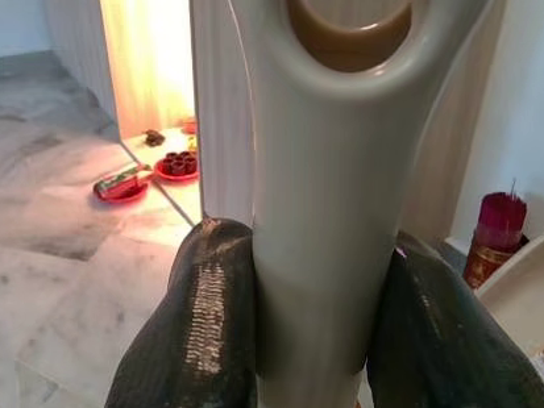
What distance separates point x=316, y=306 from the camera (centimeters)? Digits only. 7.7
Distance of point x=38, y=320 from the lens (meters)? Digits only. 1.117
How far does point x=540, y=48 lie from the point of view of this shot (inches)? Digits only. 36.4
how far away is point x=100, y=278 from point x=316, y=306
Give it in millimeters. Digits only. 1234
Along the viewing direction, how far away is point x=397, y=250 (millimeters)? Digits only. 81
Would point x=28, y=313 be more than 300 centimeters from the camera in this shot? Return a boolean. False
